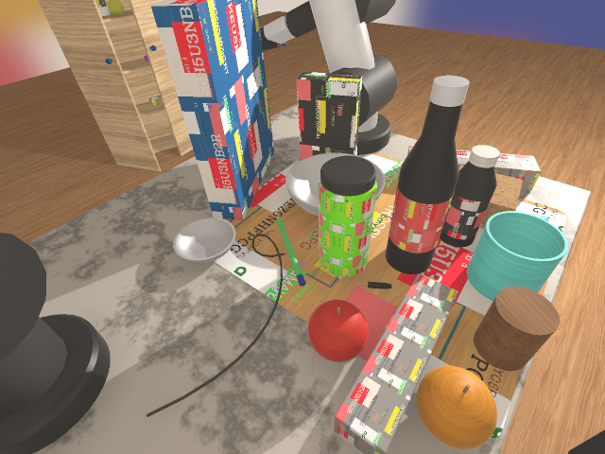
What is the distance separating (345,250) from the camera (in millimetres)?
393

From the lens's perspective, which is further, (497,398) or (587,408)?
(587,408)

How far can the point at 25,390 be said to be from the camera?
0.291 metres

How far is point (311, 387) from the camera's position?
0.333m

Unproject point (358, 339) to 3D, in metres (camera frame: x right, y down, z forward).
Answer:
(0.054, 0.107, 0.321)

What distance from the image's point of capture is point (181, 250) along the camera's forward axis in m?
0.464

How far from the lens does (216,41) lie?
0.382m

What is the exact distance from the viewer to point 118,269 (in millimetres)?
462

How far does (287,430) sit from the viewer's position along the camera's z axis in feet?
1.001

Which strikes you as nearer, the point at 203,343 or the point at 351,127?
the point at 203,343

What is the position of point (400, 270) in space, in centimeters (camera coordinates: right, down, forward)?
(12.7, 5.6, 43.3)

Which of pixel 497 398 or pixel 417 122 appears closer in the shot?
pixel 497 398

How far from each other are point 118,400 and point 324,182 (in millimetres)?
301

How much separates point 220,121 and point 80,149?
7.953ft

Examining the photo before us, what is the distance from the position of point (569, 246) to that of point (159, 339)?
541 mm

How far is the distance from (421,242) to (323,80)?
29.8 cm

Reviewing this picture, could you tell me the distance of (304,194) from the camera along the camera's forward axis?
55.2cm
